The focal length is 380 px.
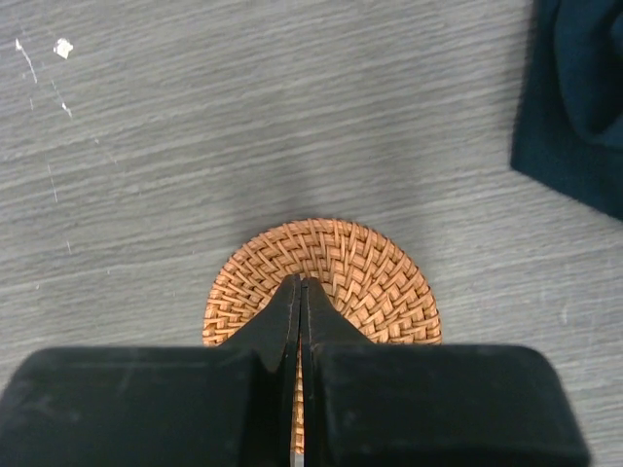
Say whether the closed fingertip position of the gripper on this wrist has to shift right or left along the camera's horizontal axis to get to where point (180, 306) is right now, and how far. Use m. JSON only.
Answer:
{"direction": "left", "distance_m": 0.052}

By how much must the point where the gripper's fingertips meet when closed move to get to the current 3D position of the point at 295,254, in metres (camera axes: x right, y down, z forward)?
(-0.002, -0.011, 0.003)

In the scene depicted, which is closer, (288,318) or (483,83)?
(288,318)

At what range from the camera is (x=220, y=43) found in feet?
0.50

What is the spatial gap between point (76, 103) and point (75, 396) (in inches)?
6.46

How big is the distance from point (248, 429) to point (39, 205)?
16.7 centimetres

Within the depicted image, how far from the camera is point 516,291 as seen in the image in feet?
0.50

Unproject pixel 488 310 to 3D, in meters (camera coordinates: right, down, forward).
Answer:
(0.074, 0.030, 0.155)

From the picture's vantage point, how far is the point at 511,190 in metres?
0.15

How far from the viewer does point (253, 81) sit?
153 millimetres

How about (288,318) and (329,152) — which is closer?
(288,318)

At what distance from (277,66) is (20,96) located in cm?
11.0

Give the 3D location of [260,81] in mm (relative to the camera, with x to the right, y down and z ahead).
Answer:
(-18, -63, 153)

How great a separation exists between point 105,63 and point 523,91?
167mm

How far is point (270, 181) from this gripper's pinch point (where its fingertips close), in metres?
0.04

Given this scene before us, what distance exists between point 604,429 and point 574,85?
138mm

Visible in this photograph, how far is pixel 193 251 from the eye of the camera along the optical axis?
160 millimetres

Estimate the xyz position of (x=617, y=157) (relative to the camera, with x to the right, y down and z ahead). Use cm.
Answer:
(10.1, -2.6, 12.3)

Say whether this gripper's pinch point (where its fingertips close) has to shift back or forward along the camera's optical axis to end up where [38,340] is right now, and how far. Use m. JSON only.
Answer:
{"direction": "forward", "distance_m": 0.019}

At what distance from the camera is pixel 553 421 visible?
1.17 inches

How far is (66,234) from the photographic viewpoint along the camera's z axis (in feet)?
0.54

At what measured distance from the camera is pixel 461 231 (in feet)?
0.50

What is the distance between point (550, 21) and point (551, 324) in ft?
0.38

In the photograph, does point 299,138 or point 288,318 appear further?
point 299,138

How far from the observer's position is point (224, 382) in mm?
33
